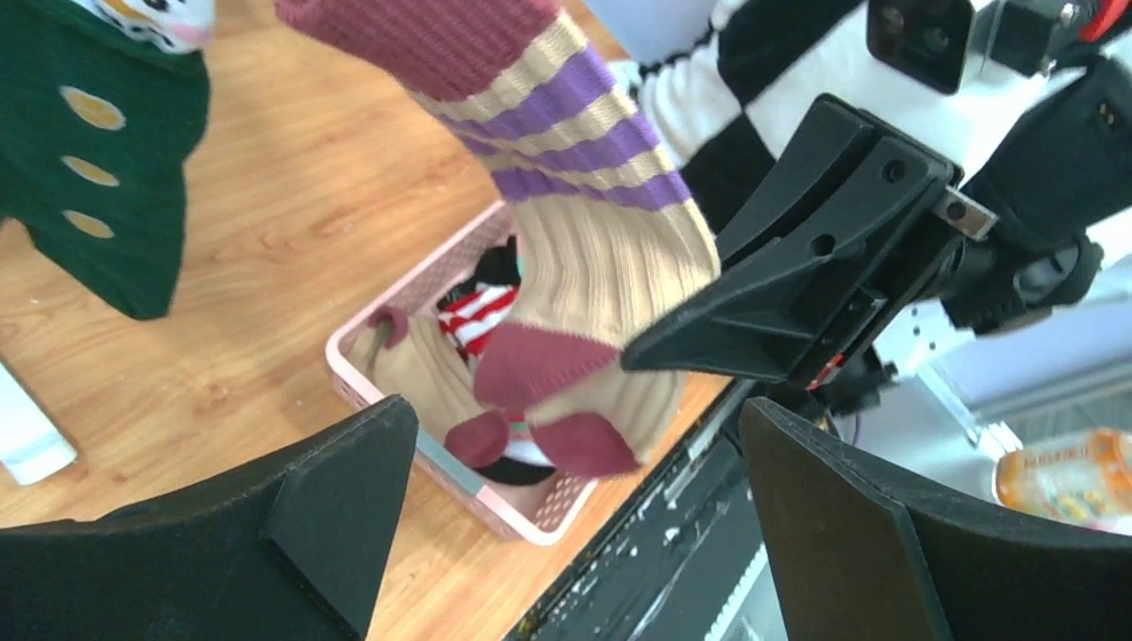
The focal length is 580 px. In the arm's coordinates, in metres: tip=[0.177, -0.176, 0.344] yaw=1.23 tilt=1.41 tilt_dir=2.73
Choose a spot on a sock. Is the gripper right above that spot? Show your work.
Sock: at (589, 255)
Going straight down, the gripper lands at: (382, 559)
Offset right in the image: about 0.013 m
Offset up in the image: about 0.064 m
Image right, in the arm's axes = (cos(yaw), sin(yaw)) = (cos(1.23), sin(1.23)) = (0.334, 0.942)
Image up, in the arm's axes = (-sin(yaw), cos(yaw)) = (-0.942, 0.334)
Move = offset right * image right + offset up * image up = 0.013 * (0.334, 0.942) + 0.064 * (-0.942, 0.334) = (-0.056, 0.034) m
Goal = tip + move = (0.177, -0.176) + (-0.056, 0.034) = (0.121, -0.142) m
Distance to move = sqrt((-0.056)^2 + 0.034^2) = 0.066 m
Lined up (within 0.02 m)? 0.066 >= 0.02, so no
